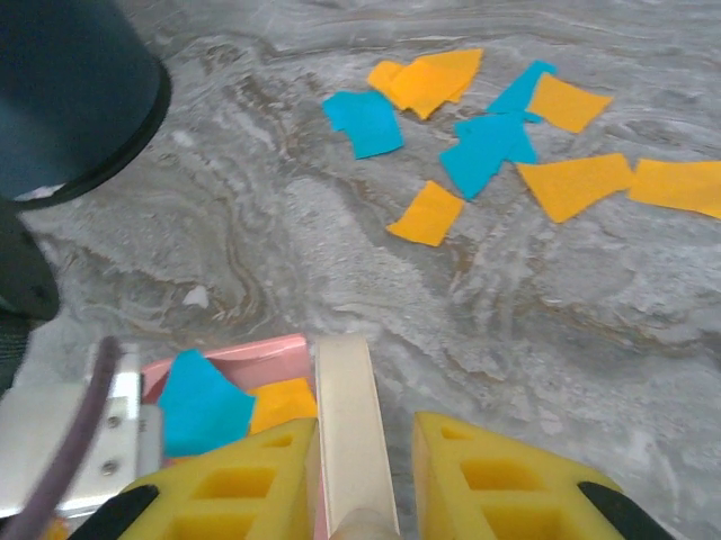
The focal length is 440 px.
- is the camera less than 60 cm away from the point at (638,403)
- Yes
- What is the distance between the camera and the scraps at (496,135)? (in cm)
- Approx. 35.2 cm
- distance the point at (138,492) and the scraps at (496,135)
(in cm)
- Approx. 35.1 cm
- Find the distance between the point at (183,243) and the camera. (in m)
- Approx. 0.362 m
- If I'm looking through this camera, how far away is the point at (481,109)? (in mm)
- Approx. 371 mm
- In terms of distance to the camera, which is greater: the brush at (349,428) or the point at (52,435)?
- The point at (52,435)
